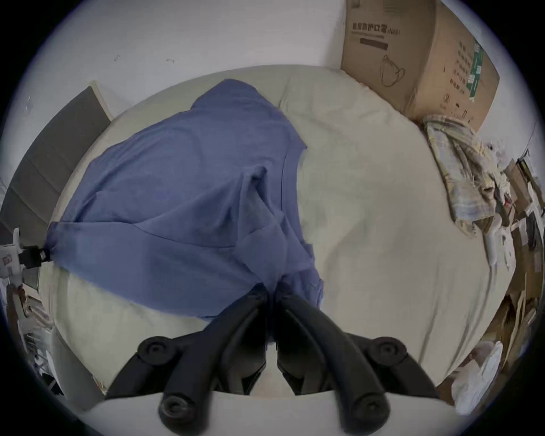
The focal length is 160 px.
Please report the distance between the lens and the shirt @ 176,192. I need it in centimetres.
about 19.5 centimetres

